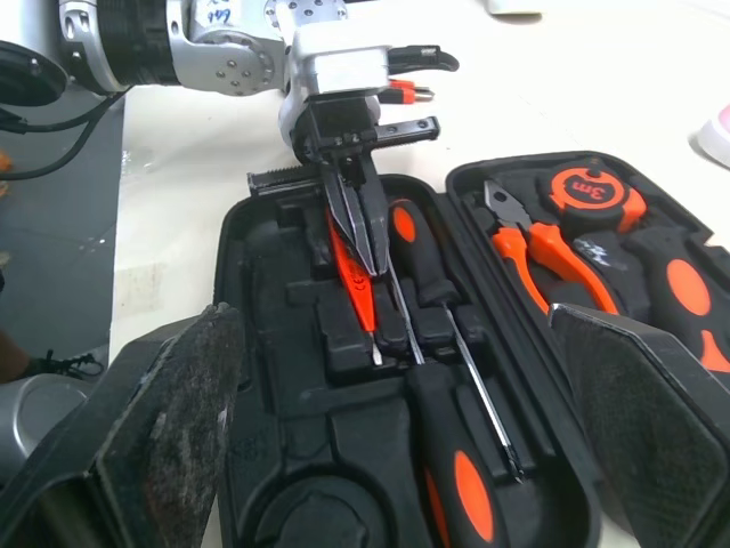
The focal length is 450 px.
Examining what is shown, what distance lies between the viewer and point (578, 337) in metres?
0.089

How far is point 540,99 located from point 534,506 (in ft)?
1.305

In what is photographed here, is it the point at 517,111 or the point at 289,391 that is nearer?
the point at 289,391

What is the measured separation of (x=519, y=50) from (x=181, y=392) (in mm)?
588

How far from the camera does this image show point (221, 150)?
389mm

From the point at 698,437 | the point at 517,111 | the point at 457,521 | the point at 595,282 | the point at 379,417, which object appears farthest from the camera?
the point at 517,111

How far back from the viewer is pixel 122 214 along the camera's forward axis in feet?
1.082

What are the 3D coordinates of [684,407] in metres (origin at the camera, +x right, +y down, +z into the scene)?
(0.043, 0.018, 0.060)

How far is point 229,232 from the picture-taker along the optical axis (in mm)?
274

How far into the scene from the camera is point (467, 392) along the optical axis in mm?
211

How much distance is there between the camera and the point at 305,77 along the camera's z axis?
0.212 metres

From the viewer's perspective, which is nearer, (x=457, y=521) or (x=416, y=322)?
(x=457, y=521)

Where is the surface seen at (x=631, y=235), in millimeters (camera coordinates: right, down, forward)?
(161, -25, 269)

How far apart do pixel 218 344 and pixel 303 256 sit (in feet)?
0.657

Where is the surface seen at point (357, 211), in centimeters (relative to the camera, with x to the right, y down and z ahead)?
(-0.5, -3.7, 25.3)

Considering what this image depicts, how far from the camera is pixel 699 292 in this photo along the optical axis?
23.5 centimetres

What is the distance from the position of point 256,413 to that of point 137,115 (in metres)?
0.362

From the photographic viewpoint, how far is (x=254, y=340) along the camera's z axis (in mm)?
229

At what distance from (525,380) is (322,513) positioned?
10.5cm

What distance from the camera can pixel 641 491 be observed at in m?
0.070

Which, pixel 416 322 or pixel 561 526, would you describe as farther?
pixel 416 322

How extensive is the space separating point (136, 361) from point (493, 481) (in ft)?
0.545

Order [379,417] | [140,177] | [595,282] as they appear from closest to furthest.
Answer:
[379,417]
[595,282]
[140,177]
